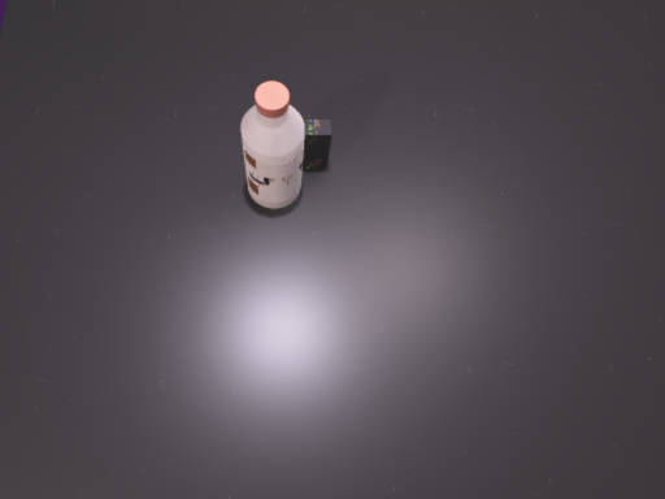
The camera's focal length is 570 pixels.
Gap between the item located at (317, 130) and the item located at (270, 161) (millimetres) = 8
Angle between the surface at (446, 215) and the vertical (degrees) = 90
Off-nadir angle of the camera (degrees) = 21
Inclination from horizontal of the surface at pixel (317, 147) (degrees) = 90
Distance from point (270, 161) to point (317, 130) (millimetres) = 81
